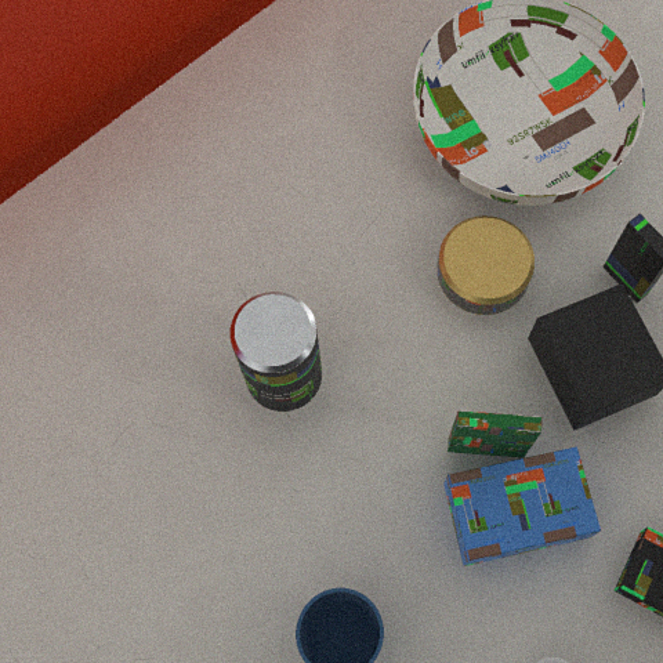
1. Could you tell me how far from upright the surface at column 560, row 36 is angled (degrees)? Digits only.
39
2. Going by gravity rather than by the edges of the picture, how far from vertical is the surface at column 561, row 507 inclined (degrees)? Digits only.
90
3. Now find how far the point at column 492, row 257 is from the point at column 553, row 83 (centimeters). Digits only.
21.0
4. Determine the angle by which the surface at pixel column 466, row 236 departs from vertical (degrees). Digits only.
90
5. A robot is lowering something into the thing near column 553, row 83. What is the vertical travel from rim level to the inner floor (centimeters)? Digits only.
5.2
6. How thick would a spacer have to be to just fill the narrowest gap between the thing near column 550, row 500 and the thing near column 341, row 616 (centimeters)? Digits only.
8.2
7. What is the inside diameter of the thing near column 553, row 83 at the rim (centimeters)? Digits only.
20.8
